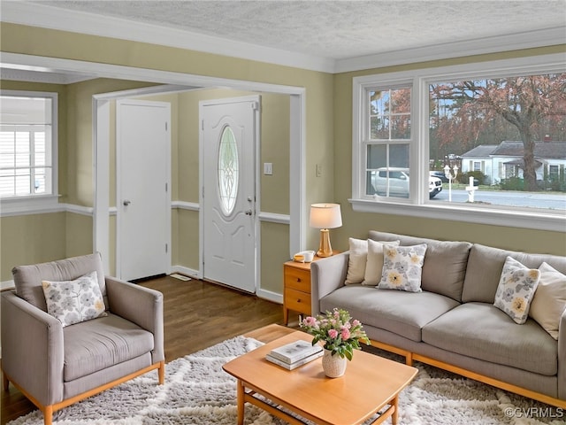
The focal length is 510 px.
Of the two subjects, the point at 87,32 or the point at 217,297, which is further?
the point at 217,297

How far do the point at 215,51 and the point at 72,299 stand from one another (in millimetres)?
2118

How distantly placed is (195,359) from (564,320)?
2.49 meters

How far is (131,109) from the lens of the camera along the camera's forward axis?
5934mm

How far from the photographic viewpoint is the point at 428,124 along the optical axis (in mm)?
4574

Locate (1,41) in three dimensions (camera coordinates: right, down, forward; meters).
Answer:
(-1.63, -0.99, 2.95)

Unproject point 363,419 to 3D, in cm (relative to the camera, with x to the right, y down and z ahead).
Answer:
(37, 97, 239)

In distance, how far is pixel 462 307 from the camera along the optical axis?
3.72 metres

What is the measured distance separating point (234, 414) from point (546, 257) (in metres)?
2.45

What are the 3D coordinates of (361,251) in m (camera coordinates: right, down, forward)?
(0.67, 0.33, 4.39)

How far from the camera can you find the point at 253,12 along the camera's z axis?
3.21m

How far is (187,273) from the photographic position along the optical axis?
6.42 meters

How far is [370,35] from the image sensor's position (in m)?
3.90

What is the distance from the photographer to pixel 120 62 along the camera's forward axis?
347cm

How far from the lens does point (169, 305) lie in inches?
206

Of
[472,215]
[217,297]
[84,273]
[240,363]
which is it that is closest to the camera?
[240,363]

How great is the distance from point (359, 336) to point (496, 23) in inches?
94.0

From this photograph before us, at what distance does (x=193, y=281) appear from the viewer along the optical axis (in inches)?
242

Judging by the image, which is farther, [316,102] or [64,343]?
[316,102]

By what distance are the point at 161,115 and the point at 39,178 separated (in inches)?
64.8

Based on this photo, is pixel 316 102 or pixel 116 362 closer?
pixel 116 362

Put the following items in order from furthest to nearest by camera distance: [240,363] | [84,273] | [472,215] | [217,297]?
[217,297] → [472,215] → [84,273] → [240,363]

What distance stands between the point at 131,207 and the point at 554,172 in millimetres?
4419
